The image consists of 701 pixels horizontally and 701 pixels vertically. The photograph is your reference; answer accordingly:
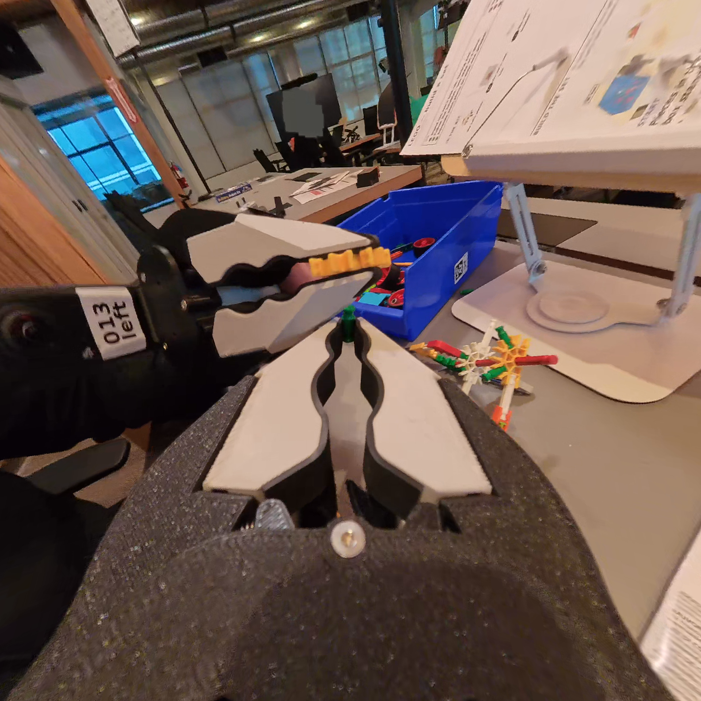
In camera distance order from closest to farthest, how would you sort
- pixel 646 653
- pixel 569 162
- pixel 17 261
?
pixel 646 653 < pixel 569 162 < pixel 17 261

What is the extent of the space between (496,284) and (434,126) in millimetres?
216

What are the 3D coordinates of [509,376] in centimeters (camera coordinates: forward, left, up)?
(20.8, -11.2, -1.8)

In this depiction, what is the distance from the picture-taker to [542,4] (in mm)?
270

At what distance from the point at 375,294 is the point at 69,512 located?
431mm

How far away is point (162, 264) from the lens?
0.528 feet

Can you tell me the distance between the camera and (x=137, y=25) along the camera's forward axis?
166.58 inches

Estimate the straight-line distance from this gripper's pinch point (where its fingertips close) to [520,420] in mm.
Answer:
193

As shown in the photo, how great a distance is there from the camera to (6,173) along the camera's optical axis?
0.552m

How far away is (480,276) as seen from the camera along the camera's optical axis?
1.448 feet

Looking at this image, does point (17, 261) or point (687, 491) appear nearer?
point (687, 491)

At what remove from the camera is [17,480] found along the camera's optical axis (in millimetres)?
282

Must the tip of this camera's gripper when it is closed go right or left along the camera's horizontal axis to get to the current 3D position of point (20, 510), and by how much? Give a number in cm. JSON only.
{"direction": "left", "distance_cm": 28.8}

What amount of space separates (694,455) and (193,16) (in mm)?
7259

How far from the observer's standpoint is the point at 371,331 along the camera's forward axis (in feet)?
0.393

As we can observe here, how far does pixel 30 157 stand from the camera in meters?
3.536

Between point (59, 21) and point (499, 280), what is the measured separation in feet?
22.597

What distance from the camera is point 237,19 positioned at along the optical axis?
4763mm

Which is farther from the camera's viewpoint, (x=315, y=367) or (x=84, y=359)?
(x=84, y=359)

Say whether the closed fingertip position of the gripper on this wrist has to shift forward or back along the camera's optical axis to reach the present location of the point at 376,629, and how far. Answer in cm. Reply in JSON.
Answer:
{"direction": "back", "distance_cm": 11.1}

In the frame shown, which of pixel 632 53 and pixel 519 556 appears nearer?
pixel 519 556

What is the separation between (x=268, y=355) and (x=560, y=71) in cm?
33.3

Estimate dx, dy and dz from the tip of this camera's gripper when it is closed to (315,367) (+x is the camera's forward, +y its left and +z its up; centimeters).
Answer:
(-5.4, 1.2, -2.1)

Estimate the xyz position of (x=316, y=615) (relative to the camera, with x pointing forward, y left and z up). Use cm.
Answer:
(4.3, 0.5, -3.8)

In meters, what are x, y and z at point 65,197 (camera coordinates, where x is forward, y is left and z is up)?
(3.843, 3.724, 1.997)

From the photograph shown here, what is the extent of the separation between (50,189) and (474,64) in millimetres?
5308

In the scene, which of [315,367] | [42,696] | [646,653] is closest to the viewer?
[42,696]
